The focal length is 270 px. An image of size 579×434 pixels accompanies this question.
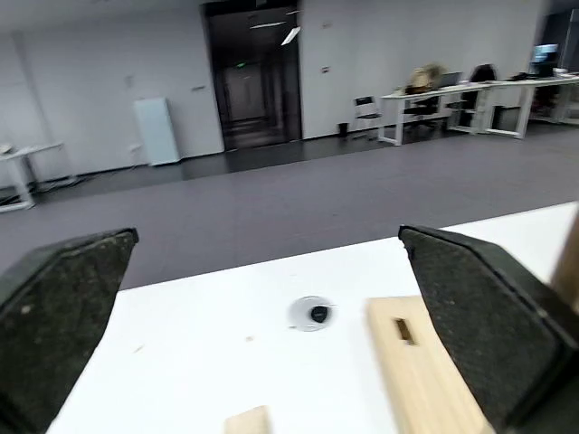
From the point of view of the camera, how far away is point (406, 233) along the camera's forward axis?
0.091m

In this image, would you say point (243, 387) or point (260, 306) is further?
point (260, 306)

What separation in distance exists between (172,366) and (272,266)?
0.694 ft

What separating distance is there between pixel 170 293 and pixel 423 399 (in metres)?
0.357

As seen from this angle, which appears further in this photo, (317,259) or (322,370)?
(317,259)

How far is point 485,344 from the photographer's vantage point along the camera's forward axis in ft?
0.198

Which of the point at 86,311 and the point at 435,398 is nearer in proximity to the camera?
the point at 86,311

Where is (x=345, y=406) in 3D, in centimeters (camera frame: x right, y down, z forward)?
(5.3, 15.9, 24.0)

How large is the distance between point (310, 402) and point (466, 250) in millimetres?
240

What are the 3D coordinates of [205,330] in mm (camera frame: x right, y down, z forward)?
(-100, 134, 348)

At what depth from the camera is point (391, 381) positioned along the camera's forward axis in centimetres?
23.7

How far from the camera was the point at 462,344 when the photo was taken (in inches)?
2.66

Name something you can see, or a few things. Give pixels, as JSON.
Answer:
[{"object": "round cable port", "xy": [312, 315]}]

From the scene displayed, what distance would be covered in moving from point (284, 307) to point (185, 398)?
15.1cm

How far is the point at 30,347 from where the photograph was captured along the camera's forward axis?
52mm

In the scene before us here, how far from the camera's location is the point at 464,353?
6.7 cm

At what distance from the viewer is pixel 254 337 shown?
328mm

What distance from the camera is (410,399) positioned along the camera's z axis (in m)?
0.217
